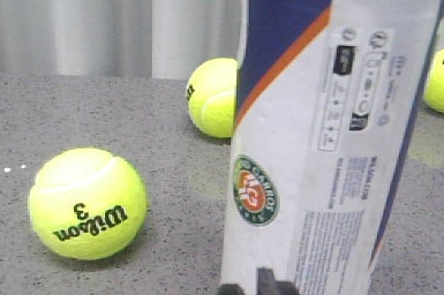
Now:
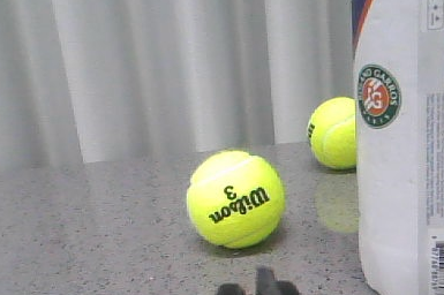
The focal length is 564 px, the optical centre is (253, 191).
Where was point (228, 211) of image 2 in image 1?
[77, 231]
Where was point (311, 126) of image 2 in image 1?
[191, 87]
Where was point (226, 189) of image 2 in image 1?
[76, 207]
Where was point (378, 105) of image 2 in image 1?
[253, 202]
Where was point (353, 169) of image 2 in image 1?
[231, 138]
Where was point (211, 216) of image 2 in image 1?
[56, 233]
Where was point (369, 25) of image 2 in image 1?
[253, 118]
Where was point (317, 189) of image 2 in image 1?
[189, 165]
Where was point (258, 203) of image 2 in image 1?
[114, 223]
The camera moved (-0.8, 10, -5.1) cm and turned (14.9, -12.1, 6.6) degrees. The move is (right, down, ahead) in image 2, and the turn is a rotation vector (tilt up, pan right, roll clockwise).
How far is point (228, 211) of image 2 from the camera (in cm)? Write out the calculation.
Match in image 1: (77, 231)
Lens distortion: small
Corrected for the turn = (77, 231) rotated by (-14.9, 12.1, -6.6) degrees = (210, 394)
Parallax in y = 394 − 211 = 183 px
Pixels from centre = 394 − 191 = 203 px
Depth = (focal length × move down − pixels from centre × move ahead) ÷ parallax = (564 × 10 − 203 × (-5.1)) ÷ 183 = (5640 − (-1035.3)) ÷ 183 = 6675.3 ÷ 183 = 36.5 cm
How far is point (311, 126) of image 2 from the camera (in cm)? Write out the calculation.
Match in image 1: (191, 87)
Lens distortion: small
Corrected for the turn = (191, 87) rotated by (-14.9, 12.1, -6.6) degrees = (308, 236)
Parallax in y = 236 − 126 = 110 px
Pixels from centre = 236 − 191 = 45 px
Depth = (focal length × move down − pixels from centre × move ahead) ÷ parallax = (564 × 10 − 45 × (-5.1)) ÷ 110 = (5640 − (-229.5)) ÷ 110 = 5869.5 ÷ 110 = 53.4 cm
